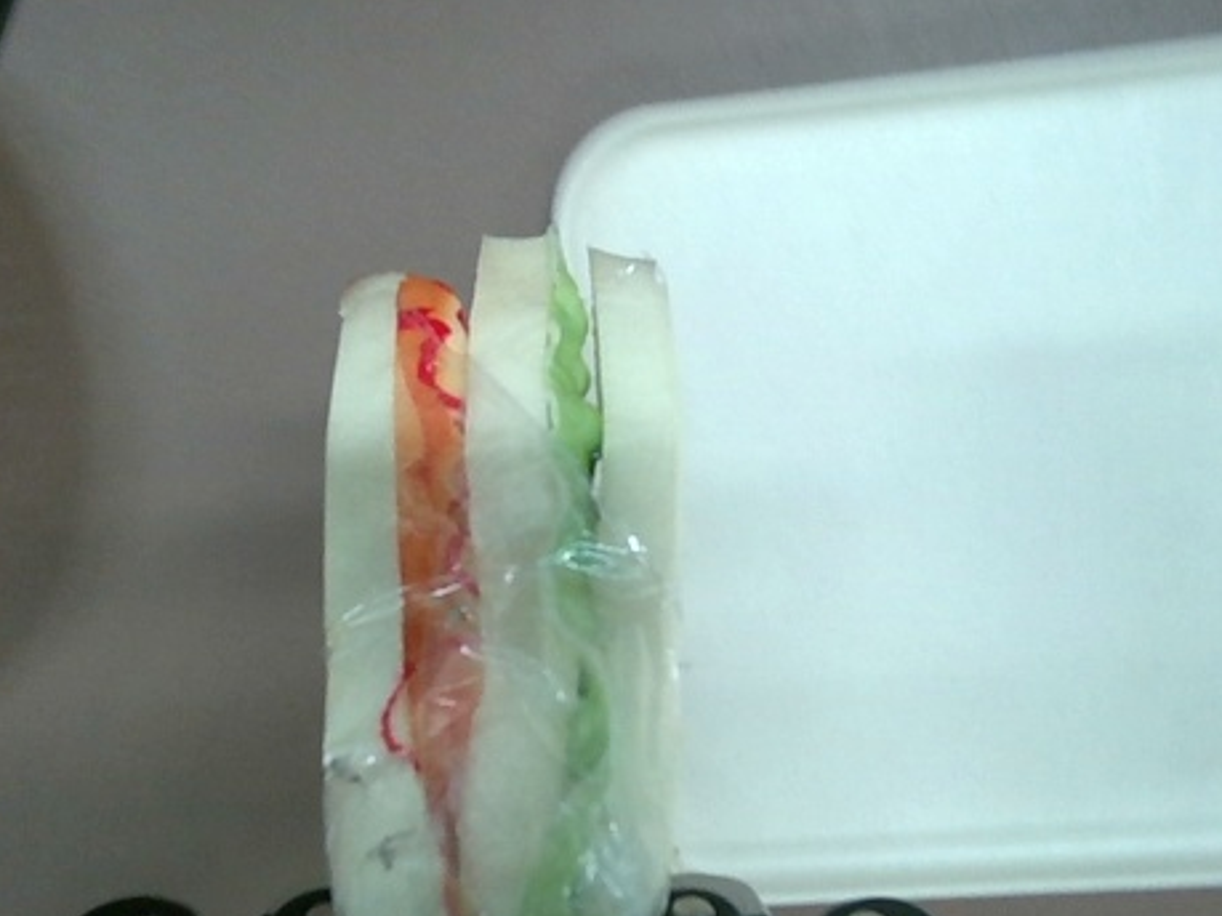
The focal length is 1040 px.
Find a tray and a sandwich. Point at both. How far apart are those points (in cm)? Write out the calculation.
Tray: pixel (1039, 485), depth ≈ 32.8 cm
Sandwich: pixel (504, 669), depth ≈ 11.8 cm
Gap in the image plane ≈ 14.9 cm
Depth gap = 32.8 − 11.8 = 21.0 cm
Distance = √(gap in the image plane² + depth gap²) = √(14.9² + 21.0²) = 25.7 cm
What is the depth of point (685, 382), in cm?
33.1
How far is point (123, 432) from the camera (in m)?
0.35
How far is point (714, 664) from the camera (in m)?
0.35
